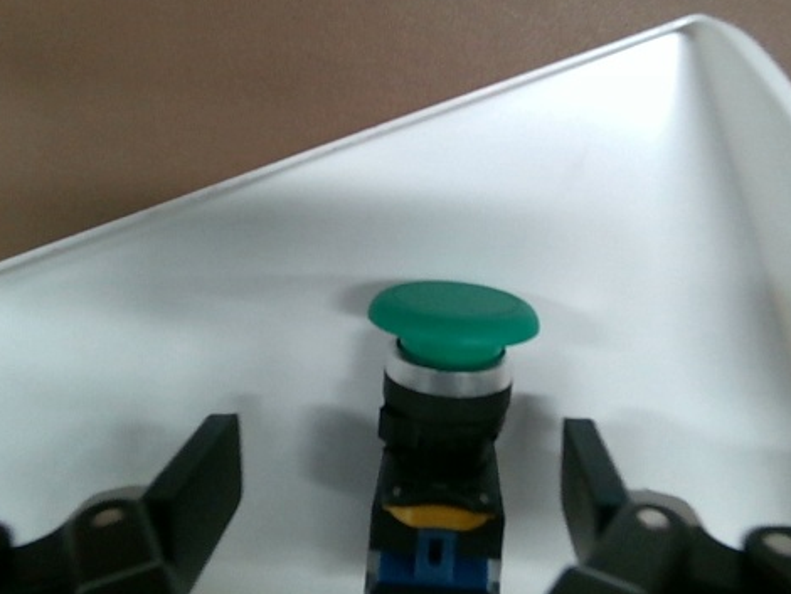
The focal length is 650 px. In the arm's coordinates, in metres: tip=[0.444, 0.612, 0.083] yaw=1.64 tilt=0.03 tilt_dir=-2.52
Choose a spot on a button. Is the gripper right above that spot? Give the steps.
Button: pixel (446, 431)
Where the gripper would land: (407, 443)
Offset right in the picture ≈ 0.011 m
Offset up in the picture ≈ 0.009 m
Picture right, in the arm's axes = (cos(yaw), sin(yaw)) = (cos(1.64), sin(1.64)) = (-0.069, 0.998)
Picture up, in the arm's axes = (-sin(yaw), cos(yaw)) = (-0.998, -0.069)
Move = offset right × picture right + offset up × picture up = 0.011 × (-0.069, 0.998) + 0.009 × (-0.998, -0.069) = (-0.010, 0.010) m
Target = tip + move = (0.444, 0.612) + (-0.010, 0.010) = (0.434, 0.622) m
Length of the move = √((-0.010)² + 0.010²) = 0.014 m
Lined up (within 0.02 m)? 0.014 < 0.02, so yes
